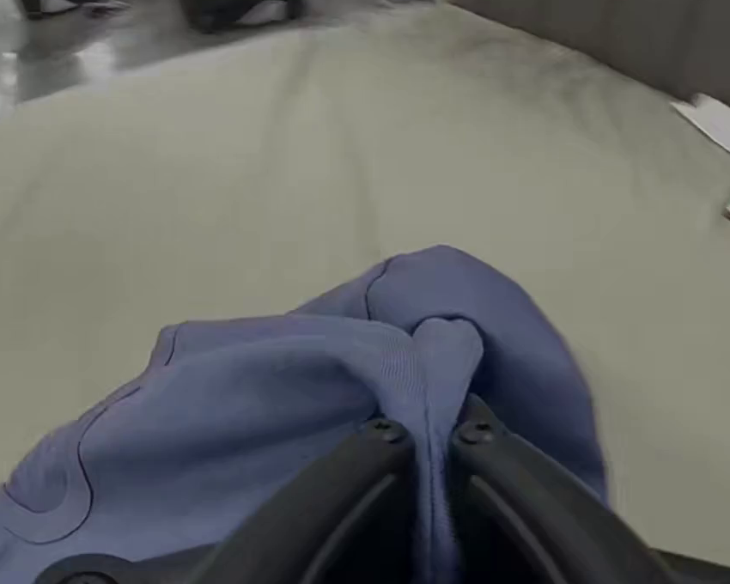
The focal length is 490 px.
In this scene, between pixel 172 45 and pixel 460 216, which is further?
pixel 172 45

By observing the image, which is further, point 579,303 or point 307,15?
point 307,15

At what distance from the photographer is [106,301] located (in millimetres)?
411

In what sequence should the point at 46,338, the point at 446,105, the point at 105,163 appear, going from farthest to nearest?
1. the point at 446,105
2. the point at 105,163
3. the point at 46,338

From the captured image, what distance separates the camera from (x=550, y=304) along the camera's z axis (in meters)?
0.405

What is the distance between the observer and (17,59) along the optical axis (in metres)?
2.184

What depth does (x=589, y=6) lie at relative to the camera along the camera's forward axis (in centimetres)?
73.9

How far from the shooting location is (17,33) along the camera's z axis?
101.17 inches

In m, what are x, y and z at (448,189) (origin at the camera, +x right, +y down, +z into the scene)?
(0.091, -0.112, 0.519)

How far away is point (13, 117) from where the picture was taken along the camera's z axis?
67.4 cm

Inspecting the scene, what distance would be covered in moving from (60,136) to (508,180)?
0.637 meters

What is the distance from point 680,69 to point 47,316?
964 millimetres

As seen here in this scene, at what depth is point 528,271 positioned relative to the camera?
43.3 cm

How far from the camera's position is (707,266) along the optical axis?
1.395ft

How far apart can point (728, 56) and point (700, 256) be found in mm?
437

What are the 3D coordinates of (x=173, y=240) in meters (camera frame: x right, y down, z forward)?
(-0.192, -0.045, 0.467)

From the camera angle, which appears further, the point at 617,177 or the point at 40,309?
the point at 617,177

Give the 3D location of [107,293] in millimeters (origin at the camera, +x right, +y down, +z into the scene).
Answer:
(-237, 10, 419)

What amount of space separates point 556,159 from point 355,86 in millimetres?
333

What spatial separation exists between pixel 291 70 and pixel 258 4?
5.815ft

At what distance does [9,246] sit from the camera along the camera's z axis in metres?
0.459

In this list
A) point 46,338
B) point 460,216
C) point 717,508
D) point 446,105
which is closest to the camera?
point 717,508

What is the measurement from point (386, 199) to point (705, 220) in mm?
377
